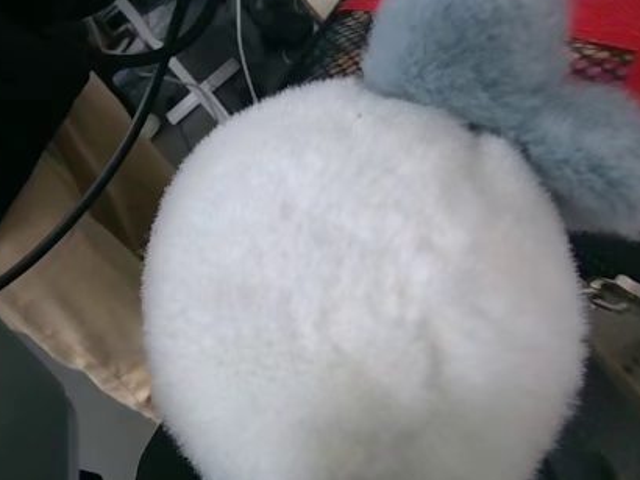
Q1. For this image, determine the depth of the point at [316, 287].
A) 6cm
B) 20cm
C) 11cm
A1. A

Q2. distance from camera to the point at [478, 67]?
A) 3cm
B) 6cm
A2. B

Q3. Determine the distance from the point at [316, 287] to the point at [525, 352]. [centimetres] A rough figure will do.
A3. 2cm

Q4. Can you tell how far the point at [589, 201] is from the camera?
A) 3cm
B) 7cm
A4. B

Q5. Less than 4cm from the camera: is that where the whitish-blue fluffy ball near [362, 337] is?
A) No
B) Yes
A5. A

Q6. What's the depth to the point at [525, 352]?
A) 6cm
B) 3cm
A6. A

Q7. How far away from the viewer does the point at [558, 105] sit?
A) 7cm
B) 11cm
A7. A

Q8. Tell me the distance from the viewpoint to the point at [455, 56].
A) 4cm
B) 6cm
A8. B

